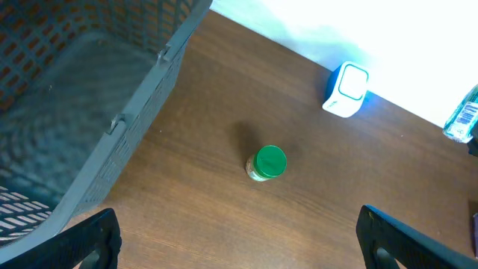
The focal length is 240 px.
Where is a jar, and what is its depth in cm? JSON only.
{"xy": [266, 164], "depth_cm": 49.0}
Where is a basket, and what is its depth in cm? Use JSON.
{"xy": [92, 52], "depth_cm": 54.6}
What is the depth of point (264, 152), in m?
0.495
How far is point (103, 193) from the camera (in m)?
0.408
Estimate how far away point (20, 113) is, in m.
0.468
